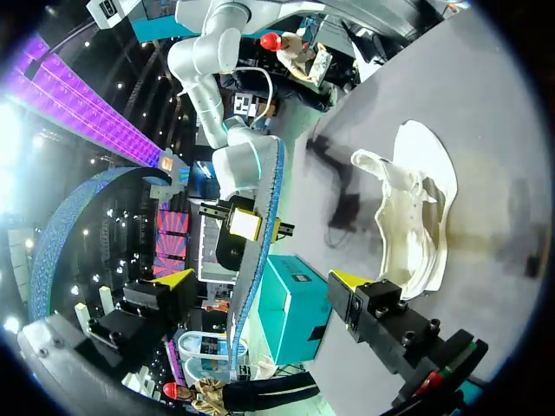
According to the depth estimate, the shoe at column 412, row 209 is 17.8cm from the camera.
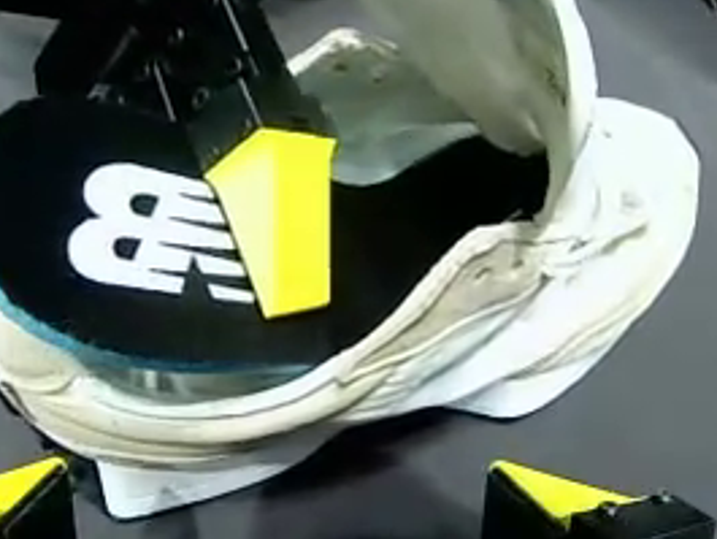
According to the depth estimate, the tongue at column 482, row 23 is 11.9cm from the camera.
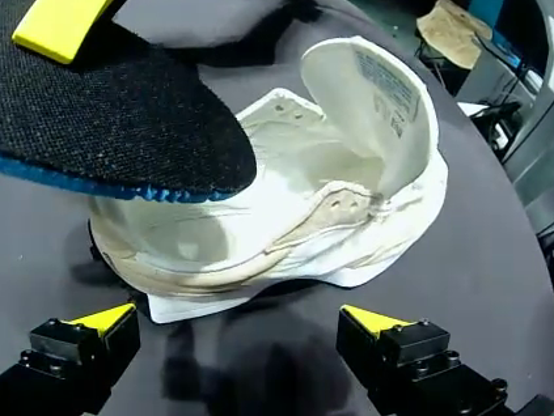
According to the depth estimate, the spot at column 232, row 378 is 16.8cm from the camera.
